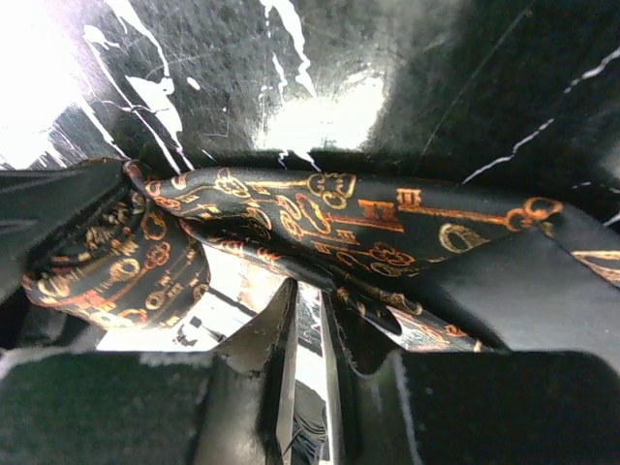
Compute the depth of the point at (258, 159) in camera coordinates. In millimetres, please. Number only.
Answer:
97
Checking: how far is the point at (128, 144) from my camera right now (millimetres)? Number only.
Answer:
140
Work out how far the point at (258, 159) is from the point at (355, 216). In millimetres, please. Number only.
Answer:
30
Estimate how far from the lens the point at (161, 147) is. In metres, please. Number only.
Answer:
0.126
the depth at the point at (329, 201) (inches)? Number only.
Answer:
3.4
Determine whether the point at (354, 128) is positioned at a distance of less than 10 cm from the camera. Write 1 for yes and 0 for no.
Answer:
1
